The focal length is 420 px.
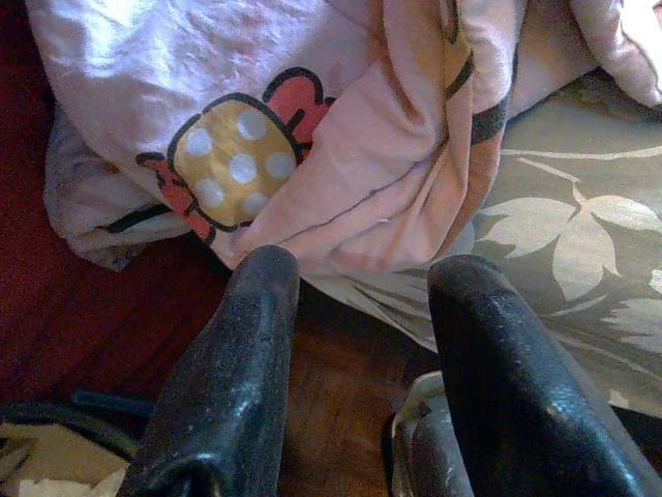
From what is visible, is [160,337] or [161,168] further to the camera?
[160,337]

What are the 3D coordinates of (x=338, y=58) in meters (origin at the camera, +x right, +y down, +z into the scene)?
(0.004, -0.091, 0.201)

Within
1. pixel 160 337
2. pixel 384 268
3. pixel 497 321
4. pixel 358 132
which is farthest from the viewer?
pixel 160 337

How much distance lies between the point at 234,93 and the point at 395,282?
6.29 inches

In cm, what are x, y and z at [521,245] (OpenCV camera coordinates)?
(10.2, -0.1, 22.3)

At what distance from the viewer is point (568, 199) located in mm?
209

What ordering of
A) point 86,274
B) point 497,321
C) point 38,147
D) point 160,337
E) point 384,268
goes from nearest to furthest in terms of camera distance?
point 497,321 → point 384,268 → point 38,147 → point 86,274 → point 160,337

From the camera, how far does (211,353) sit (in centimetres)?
6.1

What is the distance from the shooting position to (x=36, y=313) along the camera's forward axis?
35.2 cm

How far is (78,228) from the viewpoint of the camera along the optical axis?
33.5 centimetres

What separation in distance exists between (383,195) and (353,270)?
49mm

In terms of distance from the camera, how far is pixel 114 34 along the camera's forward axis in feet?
0.71

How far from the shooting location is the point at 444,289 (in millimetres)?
92

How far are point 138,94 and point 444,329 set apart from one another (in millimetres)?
195

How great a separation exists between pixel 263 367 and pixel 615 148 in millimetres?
213

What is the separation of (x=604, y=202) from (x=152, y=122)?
23.1 centimetres

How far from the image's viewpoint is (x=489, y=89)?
0.14 meters

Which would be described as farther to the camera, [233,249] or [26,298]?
[26,298]

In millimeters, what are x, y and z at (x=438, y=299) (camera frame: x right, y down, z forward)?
(25, 12, 97)

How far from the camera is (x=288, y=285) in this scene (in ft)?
0.28

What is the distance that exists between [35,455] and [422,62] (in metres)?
0.42

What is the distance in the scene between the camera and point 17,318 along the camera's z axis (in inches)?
13.25
